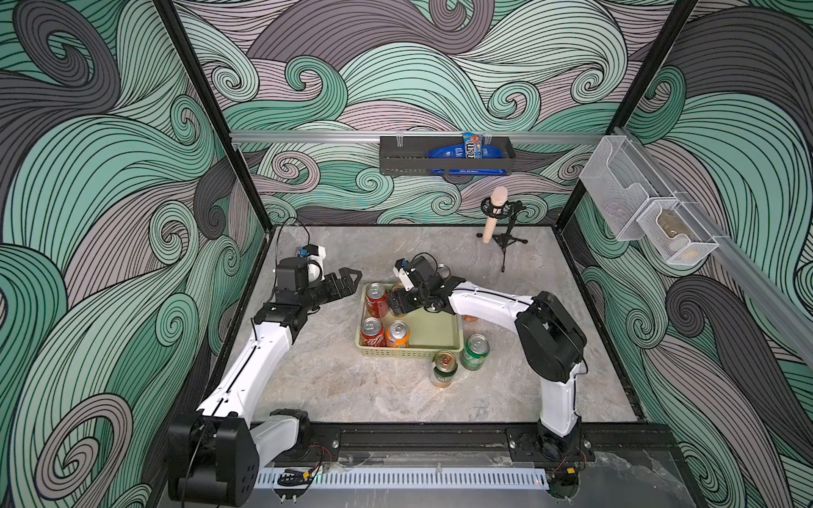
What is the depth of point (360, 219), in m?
1.25
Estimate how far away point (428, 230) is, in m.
1.23
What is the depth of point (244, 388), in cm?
44.4
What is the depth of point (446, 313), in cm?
69.2
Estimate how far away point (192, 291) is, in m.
0.83
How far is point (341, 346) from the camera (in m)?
0.92
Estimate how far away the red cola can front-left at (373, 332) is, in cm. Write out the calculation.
Real size ≈ 8.2 cm
Edges: (373, 316), (373, 347)
Size in pixels = 347 - 316 = 31 px
Focal length ≈ 310 px
Depth = focal length × real size / size in pixels = 310 × 8.2 / 31 = 82.0 cm
